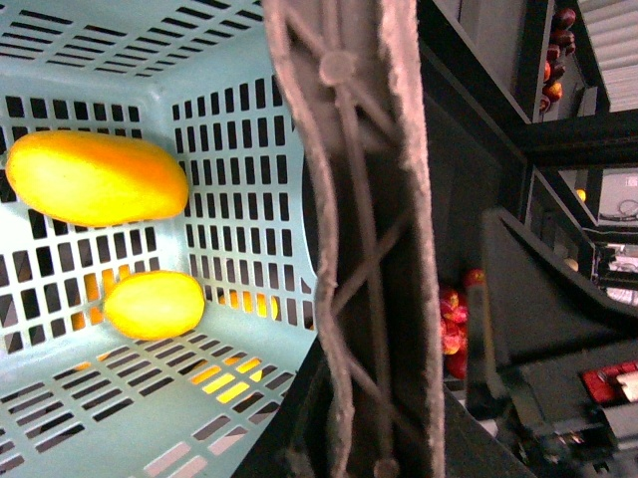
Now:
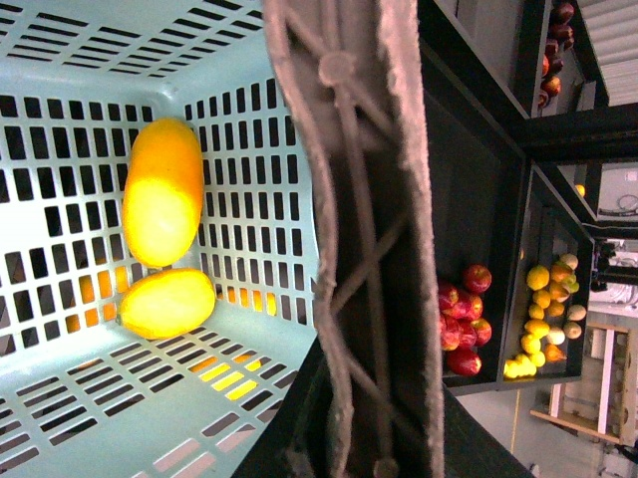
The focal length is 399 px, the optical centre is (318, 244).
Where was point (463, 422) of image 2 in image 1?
on the gripper
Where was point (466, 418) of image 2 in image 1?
on the gripper
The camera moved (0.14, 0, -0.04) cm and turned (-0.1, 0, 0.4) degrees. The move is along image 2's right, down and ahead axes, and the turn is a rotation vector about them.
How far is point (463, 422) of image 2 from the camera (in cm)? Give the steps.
In image 1: it moves with the camera, so can't triangulate
Estimated depth ≈ 7.4 cm
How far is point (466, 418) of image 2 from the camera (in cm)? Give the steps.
In image 1: it moves with the camera, so can't triangulate
Estimated depth ≈ 7.5 cm
